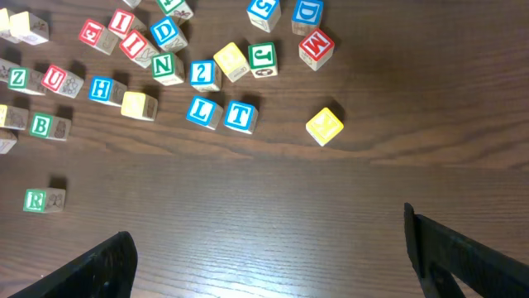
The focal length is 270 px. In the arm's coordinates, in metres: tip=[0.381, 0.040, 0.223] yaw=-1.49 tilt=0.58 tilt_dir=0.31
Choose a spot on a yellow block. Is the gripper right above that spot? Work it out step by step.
Yellow block: pixel (324, 125)
Where the gripper would land: (291, 203)
Gap right in the image ≈ 0.038 m
Gap up in the image ≈ 0.086 m
Image right, in the arm's axes = (cos(yaw), sin(yaw)) = (cos(-1.49), sin(-1.49)) = (0.081, -0.997)
Image up, in the arm's axes = (-sin(yaw), cos(yaw)) = (0.997, 0.081)
Move = gap right × image right + gap up × image up = 0.038 × (0.081, -0.997) + 0.086 × (0.997, 0.081) = (0.089, -0.031) m
Goal = tip + move = (0.381, 0.040) + (0.089, -0.031) = (0.470, 0.009) m
Distance to move = √(0.089² + (-0.031)²) = 0.094 m
Lined up (within 0.02 m)? 0.094 ≥ 0.02, so no
